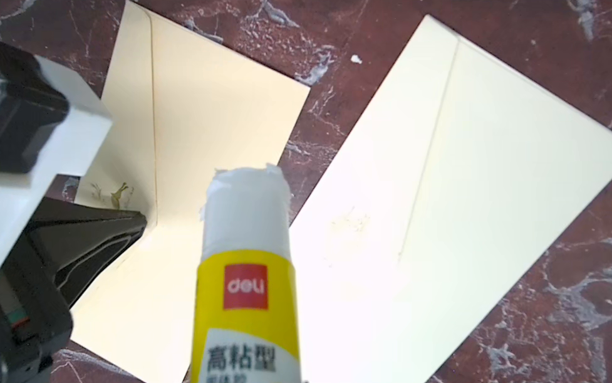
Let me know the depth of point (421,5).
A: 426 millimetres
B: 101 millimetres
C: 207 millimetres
C
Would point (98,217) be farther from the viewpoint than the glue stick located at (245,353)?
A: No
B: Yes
B
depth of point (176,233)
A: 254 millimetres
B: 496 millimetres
A
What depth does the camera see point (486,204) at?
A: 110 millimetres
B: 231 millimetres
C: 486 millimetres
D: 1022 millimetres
B
